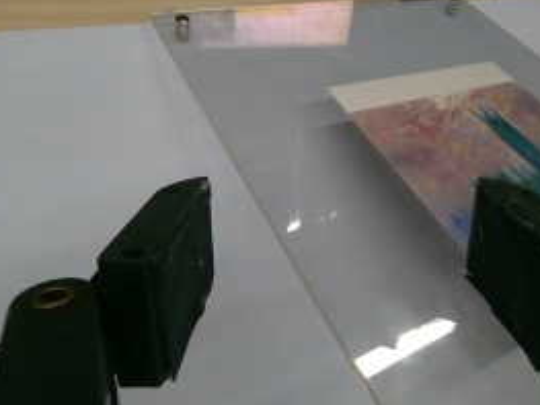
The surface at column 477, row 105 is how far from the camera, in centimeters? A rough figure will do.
~25 cm
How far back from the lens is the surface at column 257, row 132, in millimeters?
~244 mm
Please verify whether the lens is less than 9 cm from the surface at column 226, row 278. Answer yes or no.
no
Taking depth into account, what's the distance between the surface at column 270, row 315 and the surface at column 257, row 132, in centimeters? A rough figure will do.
~10 cm
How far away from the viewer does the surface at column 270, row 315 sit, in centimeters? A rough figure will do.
~19 cm
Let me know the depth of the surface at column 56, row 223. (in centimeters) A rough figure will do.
~19 cm
